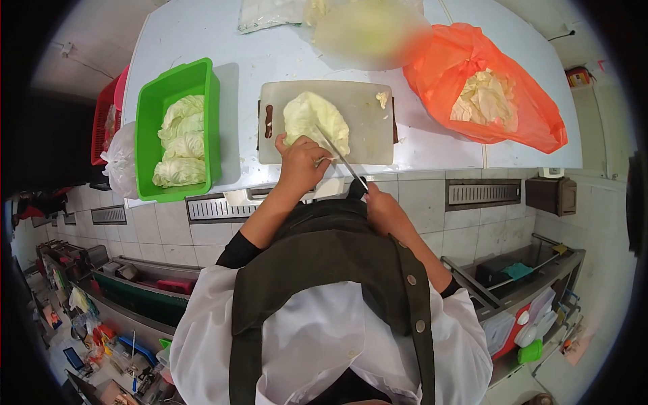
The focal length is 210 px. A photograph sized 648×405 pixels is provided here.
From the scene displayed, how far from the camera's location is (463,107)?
1.081ft

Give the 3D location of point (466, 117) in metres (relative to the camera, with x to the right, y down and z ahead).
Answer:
(0.289, -0.179, 0.330)

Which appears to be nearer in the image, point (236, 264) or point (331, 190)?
point (236, 264)

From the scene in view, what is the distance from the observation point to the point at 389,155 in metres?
0.44

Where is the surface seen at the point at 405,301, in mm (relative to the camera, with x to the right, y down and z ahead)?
(86, 105, 196)

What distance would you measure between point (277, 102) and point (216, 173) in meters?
0.21

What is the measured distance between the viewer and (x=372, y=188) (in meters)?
0.38

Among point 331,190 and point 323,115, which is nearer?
point 323,115

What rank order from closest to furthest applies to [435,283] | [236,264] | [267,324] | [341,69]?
[267,324], [435,283], [236,264], [341,69]

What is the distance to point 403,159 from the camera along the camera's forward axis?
17.87 inches

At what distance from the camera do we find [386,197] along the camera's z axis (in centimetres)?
35.9

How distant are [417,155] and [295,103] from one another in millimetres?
300

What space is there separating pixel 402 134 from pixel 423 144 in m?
0.06

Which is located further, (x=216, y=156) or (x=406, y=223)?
(x=216, y=156)

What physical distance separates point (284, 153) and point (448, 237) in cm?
154.7

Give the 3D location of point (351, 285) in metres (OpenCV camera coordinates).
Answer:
(0.027, 0.088, 0.212)

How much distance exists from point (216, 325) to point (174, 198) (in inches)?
12.23

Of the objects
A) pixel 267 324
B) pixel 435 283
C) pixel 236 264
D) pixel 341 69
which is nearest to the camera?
pixel 267 324

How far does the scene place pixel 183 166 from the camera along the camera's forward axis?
1.243 ft

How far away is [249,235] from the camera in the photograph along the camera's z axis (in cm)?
35.3

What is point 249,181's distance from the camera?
0.45m

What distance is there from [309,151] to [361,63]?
0.28 meters

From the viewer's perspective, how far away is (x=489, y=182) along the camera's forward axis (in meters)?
1.42
